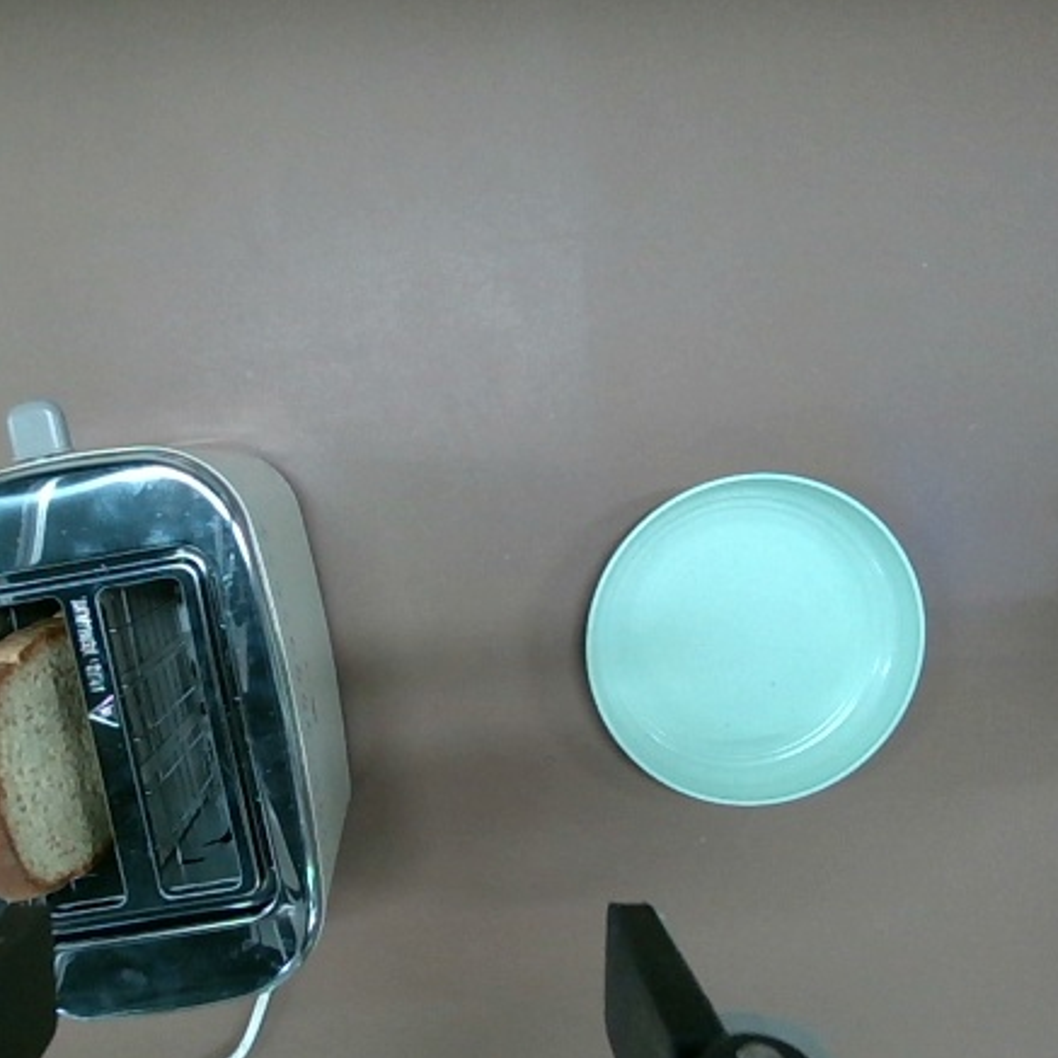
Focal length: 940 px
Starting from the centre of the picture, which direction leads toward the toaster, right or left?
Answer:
Left.
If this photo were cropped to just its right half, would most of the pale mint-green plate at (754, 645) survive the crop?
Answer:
Yes.
